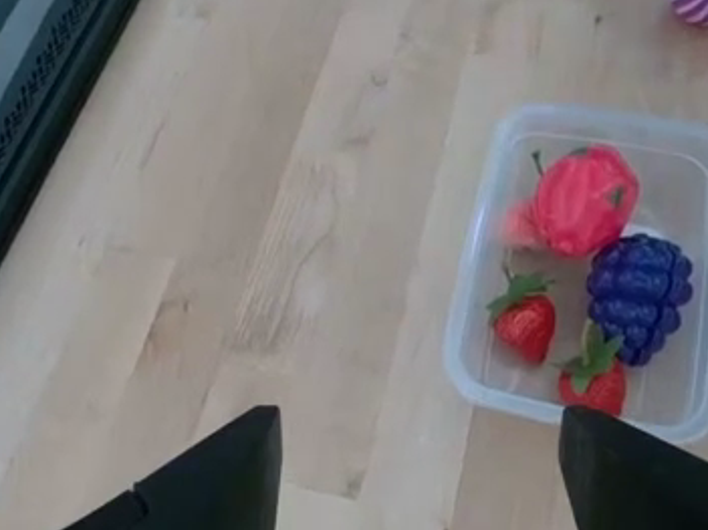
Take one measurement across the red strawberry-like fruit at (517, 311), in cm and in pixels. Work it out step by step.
Physical span ≈ 3.4 cm
Edge pixels: (493, 300), (556, 328)
Apparent span = √((556 - 493)² + (328 - 300)²) = 69 px
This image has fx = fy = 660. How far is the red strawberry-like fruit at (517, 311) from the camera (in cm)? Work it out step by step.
Depth = focal length · physical span / apparent span = 660 · 3.4 / 69 = 32.5 cm
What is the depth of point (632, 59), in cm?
42.3
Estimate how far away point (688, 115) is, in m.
0.40
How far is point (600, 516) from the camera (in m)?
0.09
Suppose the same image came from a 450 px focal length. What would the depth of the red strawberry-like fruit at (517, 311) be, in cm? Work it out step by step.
Depth = focal length · physical span / apparent span = 450 · 3.4 / 69 = 22.2 cm
